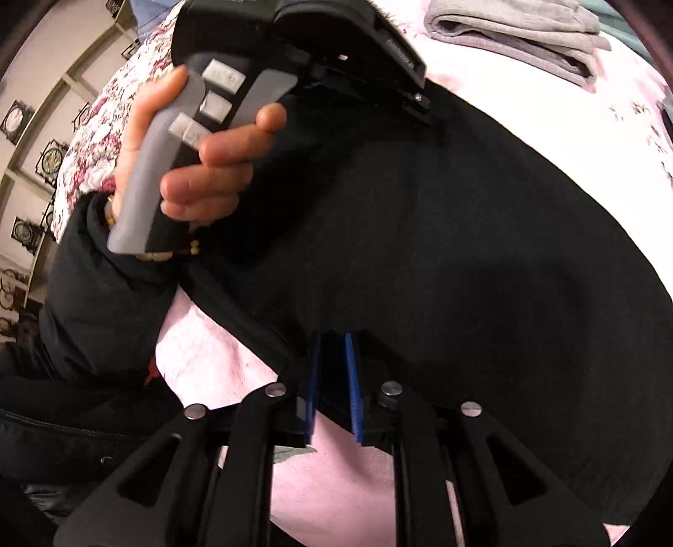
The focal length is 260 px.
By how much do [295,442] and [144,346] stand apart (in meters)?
0.165

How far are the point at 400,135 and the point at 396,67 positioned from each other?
0.052 m

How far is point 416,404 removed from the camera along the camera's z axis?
0.067 metres

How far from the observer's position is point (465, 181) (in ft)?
0.442

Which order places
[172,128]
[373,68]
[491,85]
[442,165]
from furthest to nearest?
[491,85] > [442,165] > [373,68] > [172,128]

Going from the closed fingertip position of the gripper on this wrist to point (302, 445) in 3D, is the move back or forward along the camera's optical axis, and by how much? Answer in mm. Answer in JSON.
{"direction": "back", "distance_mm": 67}

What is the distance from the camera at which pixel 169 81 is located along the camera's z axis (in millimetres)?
74

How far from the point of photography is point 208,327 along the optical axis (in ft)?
0.499

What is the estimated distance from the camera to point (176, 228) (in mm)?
118

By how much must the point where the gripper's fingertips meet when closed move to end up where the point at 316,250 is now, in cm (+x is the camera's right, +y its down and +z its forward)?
(-1.0, -5.0, 1.8)

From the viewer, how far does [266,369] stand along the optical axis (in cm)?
13.4

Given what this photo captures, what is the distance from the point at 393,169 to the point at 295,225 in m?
0.071

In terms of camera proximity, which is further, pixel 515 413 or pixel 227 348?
pixel 227 348

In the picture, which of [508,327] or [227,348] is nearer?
[508,327]

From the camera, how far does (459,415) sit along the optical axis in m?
0.062

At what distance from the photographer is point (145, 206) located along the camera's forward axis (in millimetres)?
97

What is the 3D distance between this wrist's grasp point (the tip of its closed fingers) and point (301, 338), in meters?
0.018

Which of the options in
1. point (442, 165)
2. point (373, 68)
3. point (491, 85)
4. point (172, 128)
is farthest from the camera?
point (491, 85)

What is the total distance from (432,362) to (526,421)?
0.067 m

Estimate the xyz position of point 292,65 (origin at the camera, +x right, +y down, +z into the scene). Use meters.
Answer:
(-0.022, -0.115, 0.107)

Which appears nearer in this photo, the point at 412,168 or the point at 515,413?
the point at 515,413

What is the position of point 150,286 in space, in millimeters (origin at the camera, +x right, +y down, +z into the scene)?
(-132, 9, 153)

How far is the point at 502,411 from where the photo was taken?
0.095 meters

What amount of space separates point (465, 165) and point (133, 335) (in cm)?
26.0

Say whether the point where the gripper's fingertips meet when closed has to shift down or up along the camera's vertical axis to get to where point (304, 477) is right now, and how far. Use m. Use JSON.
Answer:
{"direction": "down", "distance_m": 0.068}

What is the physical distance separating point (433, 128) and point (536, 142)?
3.79 inches

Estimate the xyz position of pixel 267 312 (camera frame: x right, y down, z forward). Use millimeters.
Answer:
(-37, 22, 142)
